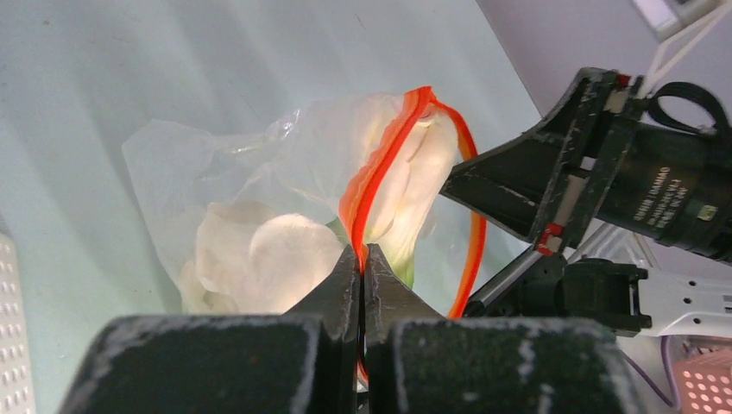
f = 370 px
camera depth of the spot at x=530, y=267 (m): 0.506
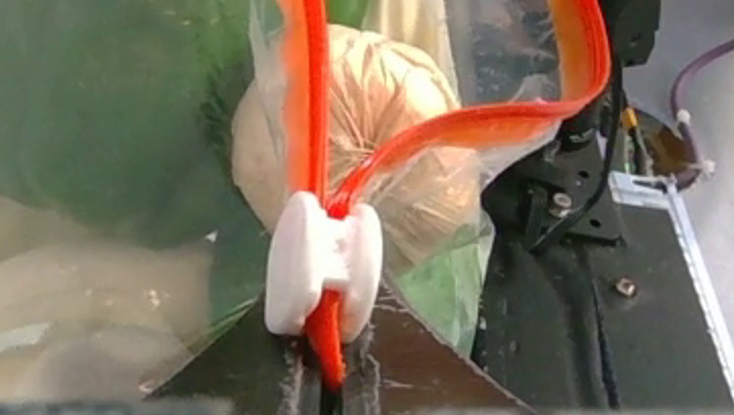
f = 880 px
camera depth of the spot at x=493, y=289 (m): 0.430
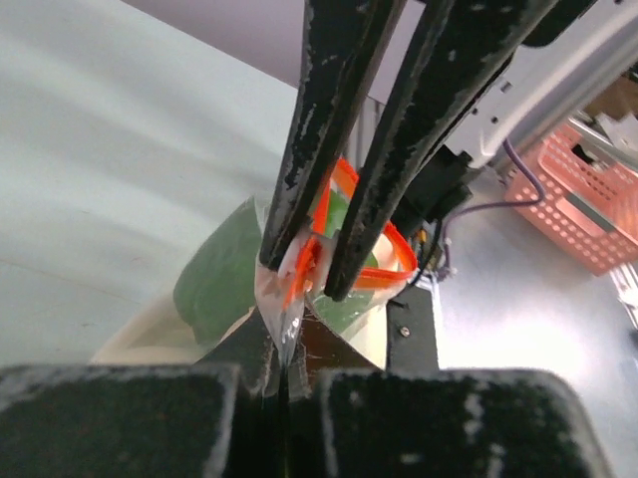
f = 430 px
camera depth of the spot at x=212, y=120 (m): 0.511
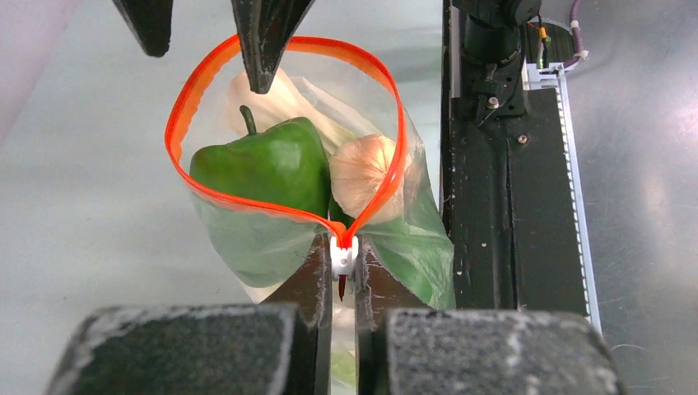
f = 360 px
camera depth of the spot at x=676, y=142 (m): 0.360
